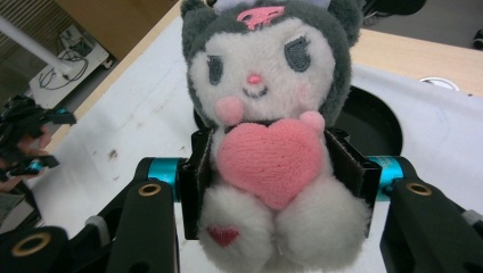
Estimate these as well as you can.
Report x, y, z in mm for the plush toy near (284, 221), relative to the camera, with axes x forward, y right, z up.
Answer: [72, 13, -25]
